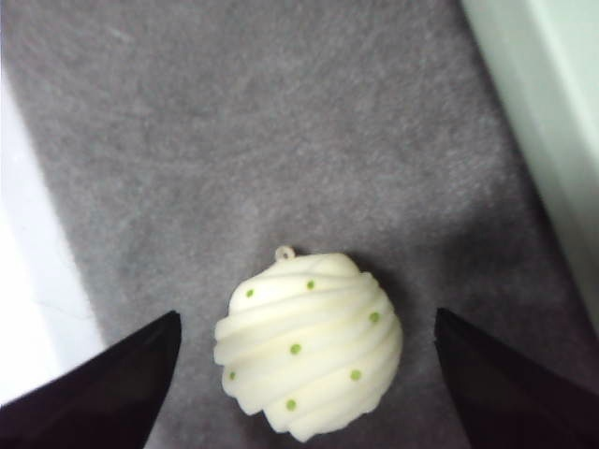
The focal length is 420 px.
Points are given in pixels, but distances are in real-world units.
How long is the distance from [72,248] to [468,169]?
0.453 ft

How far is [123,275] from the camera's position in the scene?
144mm

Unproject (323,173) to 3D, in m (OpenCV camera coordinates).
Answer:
(0.006, -0.017, 0.146)

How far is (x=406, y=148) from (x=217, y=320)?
0.088 metres

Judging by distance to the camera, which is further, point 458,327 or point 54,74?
point 54,74

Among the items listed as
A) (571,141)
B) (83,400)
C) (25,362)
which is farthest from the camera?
(25,362)

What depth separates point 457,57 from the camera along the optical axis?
147mm

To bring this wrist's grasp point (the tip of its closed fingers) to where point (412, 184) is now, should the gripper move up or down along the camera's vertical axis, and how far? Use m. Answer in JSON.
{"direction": "up", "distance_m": 0.043}

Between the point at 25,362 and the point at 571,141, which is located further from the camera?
the point at 25,362

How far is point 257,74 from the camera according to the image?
146 millimetres

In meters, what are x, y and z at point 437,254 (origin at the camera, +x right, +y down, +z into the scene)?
(0.045, 0.011, 0.146)

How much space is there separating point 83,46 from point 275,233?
92 millimetres

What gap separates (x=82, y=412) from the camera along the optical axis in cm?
7.8

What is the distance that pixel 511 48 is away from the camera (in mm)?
107

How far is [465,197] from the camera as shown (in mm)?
147

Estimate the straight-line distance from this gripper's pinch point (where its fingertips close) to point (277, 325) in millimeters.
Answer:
11

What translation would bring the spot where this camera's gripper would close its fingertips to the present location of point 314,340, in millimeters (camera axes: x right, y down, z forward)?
(1, 2, -10)

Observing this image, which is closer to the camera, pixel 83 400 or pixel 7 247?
pixel 83 400

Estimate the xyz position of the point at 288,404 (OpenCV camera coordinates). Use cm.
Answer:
(-0.5, 4.9, 11.3)

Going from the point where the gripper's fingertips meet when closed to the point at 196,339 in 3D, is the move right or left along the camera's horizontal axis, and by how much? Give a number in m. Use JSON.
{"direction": "left", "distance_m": 0.039}

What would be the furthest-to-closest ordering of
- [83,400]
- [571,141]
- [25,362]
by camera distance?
1. [25,362]
2. [571,141]
3. [83,400]

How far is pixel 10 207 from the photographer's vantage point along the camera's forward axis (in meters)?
0.144

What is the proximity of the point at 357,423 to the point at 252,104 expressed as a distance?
0.115 metres

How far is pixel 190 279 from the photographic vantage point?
14.4 cm

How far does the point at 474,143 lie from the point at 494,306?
57mm

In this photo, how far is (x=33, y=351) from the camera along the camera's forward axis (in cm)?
14.3

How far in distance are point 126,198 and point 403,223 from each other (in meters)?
0.095
